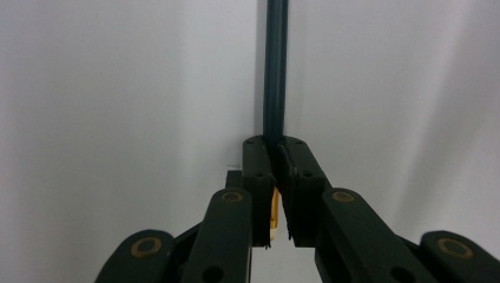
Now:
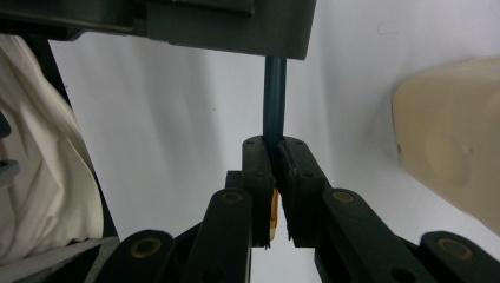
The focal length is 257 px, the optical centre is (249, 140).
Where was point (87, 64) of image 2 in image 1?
out of view
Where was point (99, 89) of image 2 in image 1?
out of view
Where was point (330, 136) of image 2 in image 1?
[449, 76]
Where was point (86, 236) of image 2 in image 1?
out of view
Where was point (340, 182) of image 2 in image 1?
[424, 169]
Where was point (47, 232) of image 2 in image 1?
out of view
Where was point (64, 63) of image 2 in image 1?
out of view
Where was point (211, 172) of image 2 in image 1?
[193, 85]
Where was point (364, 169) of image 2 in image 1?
[474, 157]
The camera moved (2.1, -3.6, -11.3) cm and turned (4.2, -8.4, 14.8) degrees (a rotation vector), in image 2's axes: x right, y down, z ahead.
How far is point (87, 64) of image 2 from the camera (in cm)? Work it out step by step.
Match in image 1: out of view, so can't triangulate
Estimated depth ~ 19.4 cm
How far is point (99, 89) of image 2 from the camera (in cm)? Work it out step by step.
Match in image 1: out of view, so can't triangulate
Estimated depth ~ 19.9 cm
